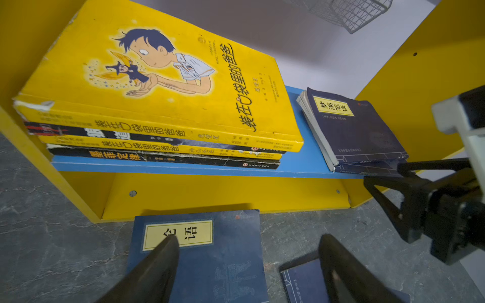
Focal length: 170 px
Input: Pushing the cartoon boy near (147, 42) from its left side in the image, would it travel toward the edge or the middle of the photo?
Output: the middle
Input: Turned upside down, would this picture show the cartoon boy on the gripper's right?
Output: yes
